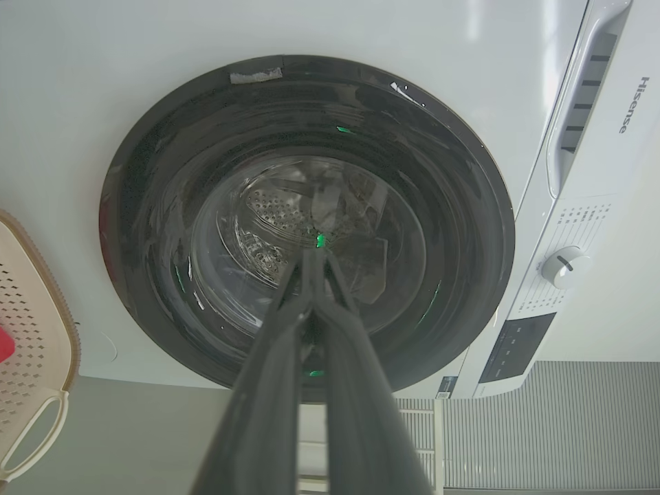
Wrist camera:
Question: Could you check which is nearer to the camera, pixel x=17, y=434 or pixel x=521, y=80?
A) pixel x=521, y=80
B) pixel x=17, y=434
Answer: A

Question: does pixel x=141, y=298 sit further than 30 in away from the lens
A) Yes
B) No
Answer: B

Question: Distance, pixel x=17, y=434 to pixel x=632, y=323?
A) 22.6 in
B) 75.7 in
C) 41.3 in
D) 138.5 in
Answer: C

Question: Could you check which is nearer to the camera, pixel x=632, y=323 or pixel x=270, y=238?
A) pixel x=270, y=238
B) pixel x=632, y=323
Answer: A

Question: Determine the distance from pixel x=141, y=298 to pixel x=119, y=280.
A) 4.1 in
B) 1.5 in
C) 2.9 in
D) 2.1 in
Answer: B

